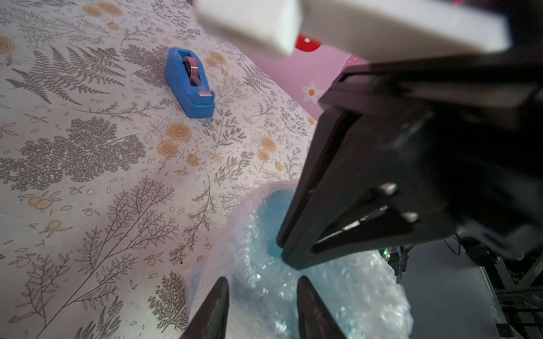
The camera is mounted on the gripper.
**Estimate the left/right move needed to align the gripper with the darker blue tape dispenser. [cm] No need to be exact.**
Close to 13 cm to the left.

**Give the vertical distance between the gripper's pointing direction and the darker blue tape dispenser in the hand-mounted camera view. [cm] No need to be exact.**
7 cm up relative to the gripper axis.

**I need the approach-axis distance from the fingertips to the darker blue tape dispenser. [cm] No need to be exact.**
About 27 cm, forward only.

